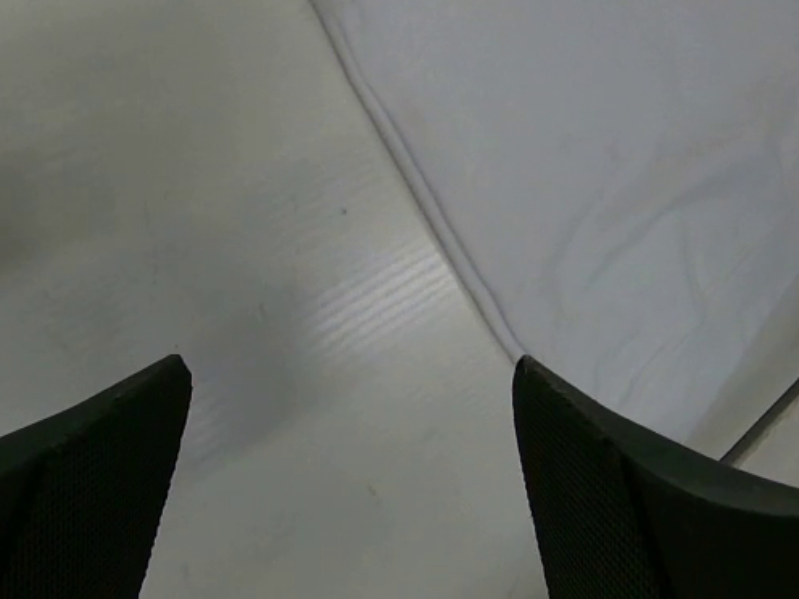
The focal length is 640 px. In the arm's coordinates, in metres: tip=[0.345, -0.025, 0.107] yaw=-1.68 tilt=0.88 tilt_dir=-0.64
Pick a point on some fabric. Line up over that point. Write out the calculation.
Fabric: pixel (592, 81)
Where the gripper would land: (221, 305)
Gap right in the picture ≈ 0.187 m
Gap up in the picture ≈ 0.096 m
Picture right, in the arm's axes = (cos(yaw), sin(yaw)) = (cos(-1.68), sin(-1.68)) = (-0.109, -0.994)
Picture up, in the arm's axes = (-sin(yaw), cos(yaw)) = (0.994, -0.109)
Move = gap right × picture right + gap up × picture up = 0.187 × (-0.109, -0.994) + 0.096 × (0.994, -0.109) = (0.075, -0.196) m
Target = tip + move = (0.345, -0.025) + (0.075, -0.196) = (0.420, -0.221) m
Distance to move = √(0.075² + (-0.196)²) = 0.210 m
Lined up to begin with (within 0.02 m)? 0.210 ≥ 0.02, so no
